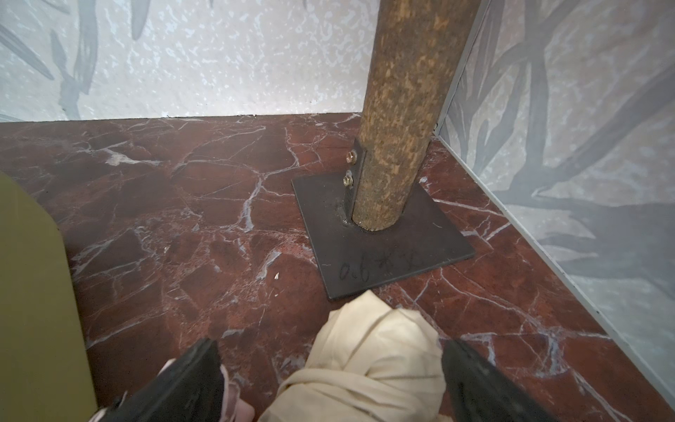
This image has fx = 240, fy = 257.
required lateral move for the black plate near (383, 248) = right
remaining stroke from the fingertips to the black plate near (383, 248) (centimetres) = 11.9
the cream umbrella near (369, 365) L/R of the jaws = right
Wrist camera up/down from the tool axis toward the cream umbrella near (369, 365) = down
